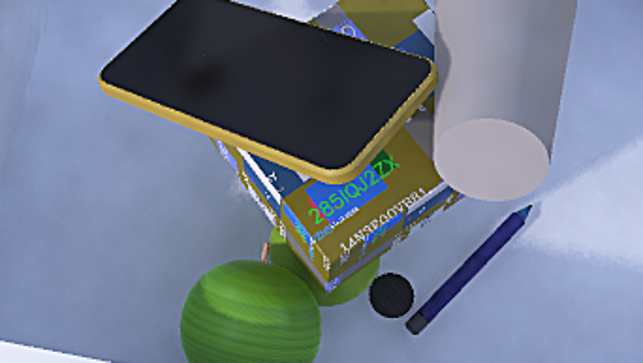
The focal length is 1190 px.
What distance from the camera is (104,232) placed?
62.6 cm

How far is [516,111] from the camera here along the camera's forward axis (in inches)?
18.82

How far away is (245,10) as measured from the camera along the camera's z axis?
0.563m

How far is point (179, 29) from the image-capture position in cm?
56.6

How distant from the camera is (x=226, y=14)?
0.565 meters

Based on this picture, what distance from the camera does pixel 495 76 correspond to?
48.9 centimetres
